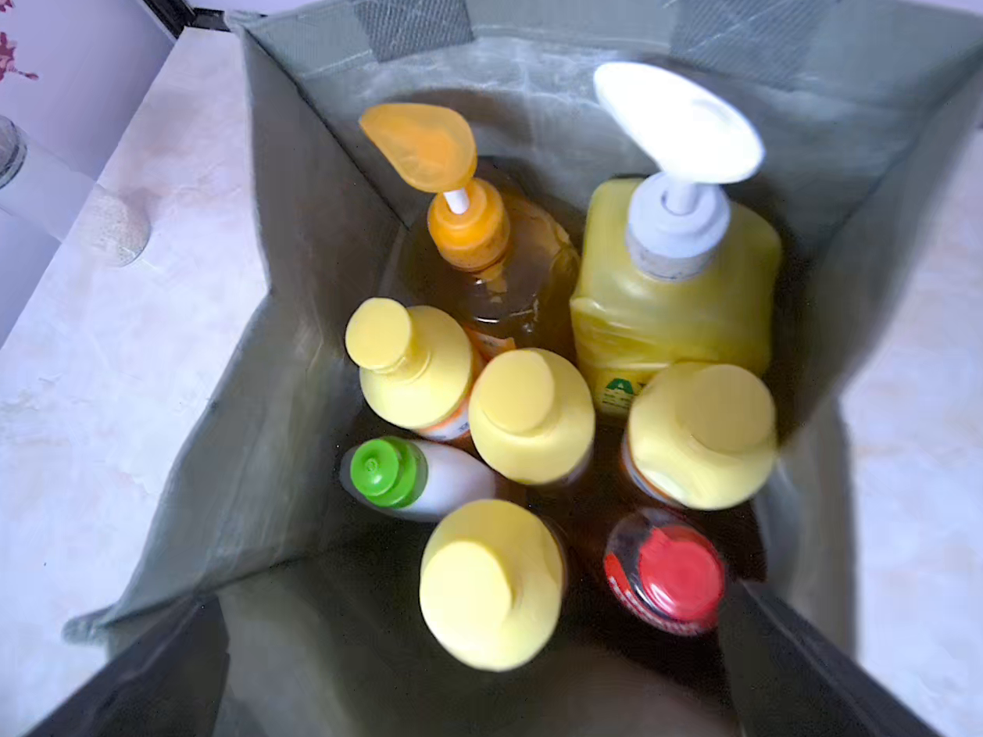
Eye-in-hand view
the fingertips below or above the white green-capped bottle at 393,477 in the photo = Below.
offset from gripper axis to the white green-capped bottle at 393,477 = Left 3.6 centimetres, down 6.9 centimetres.
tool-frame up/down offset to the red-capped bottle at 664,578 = Down 7.6 centimetres.
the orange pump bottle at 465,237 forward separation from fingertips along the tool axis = 15.9 centimetres.
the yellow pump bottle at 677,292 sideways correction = Right 7.7 centimetres.
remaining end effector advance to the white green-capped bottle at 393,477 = 11.2 centimetres.
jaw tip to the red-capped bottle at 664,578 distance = 12.4 centimetres.
